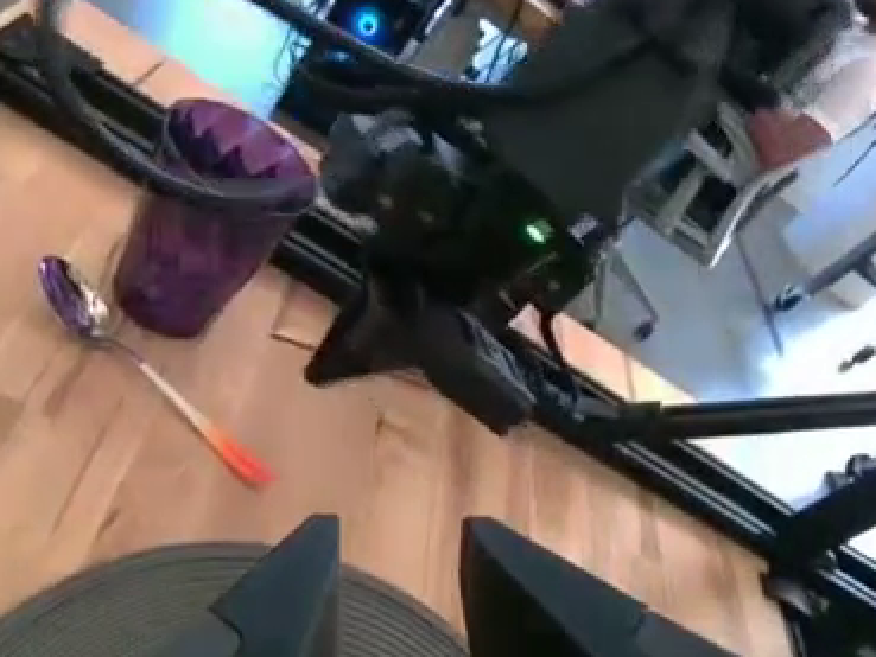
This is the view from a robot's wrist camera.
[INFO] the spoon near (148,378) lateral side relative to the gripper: left
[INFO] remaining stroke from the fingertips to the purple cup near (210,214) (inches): 12.1
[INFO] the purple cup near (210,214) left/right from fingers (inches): 3.1 left
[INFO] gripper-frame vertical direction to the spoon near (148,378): down
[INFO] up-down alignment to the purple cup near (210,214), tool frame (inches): 0.8 up
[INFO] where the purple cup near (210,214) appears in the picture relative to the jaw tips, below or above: above
